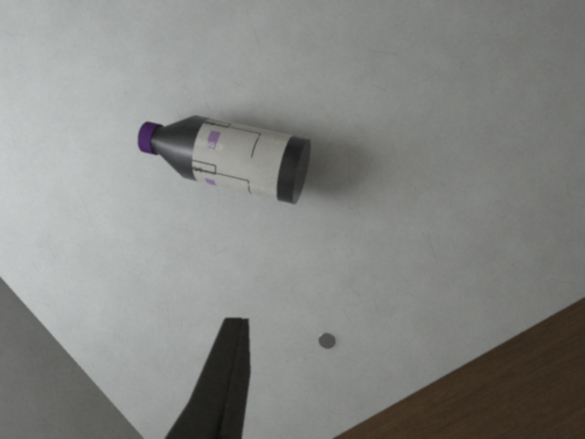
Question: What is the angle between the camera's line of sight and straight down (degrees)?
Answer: 18 deg

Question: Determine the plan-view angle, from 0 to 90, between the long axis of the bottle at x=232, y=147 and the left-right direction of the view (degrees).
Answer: 11 deg

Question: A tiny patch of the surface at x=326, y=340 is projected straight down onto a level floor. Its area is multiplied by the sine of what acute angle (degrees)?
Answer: 90 deg

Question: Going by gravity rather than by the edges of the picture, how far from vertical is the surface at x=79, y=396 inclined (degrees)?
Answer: 0 deg

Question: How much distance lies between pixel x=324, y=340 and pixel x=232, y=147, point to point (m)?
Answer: 0.226 meters

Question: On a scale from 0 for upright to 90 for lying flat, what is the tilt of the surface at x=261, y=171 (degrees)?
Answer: 86 deg

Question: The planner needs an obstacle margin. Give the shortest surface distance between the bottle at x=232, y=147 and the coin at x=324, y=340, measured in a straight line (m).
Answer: 0.149 meters

